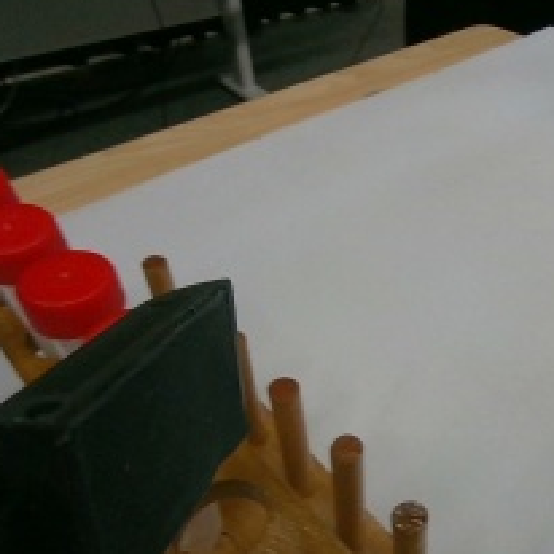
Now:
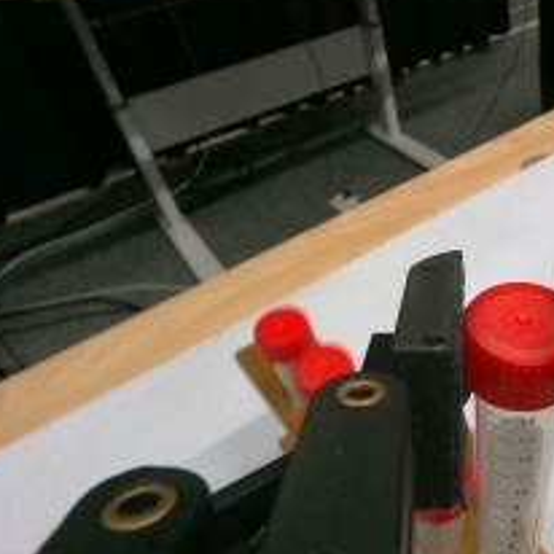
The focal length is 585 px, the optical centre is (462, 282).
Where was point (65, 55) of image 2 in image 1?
out of view
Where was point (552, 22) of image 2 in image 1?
out of view
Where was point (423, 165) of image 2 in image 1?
hidden
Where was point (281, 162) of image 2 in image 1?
[113, 107]
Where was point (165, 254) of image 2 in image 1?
out of view
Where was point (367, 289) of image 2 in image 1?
[164, 209]
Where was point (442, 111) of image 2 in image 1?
[303, 67]
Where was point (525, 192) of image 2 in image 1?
[362, 120]
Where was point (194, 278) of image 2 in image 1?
out of view
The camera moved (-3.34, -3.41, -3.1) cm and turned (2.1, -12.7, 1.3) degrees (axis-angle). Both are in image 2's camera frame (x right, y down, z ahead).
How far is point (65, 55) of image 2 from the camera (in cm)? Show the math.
Match in image 1: out of view, so can't triangulate
Depth ≈ 170.3 cm
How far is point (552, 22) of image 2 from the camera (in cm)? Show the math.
Match in image 1: out of view, so can't triangulate
Depth ≈ 150.2 cm
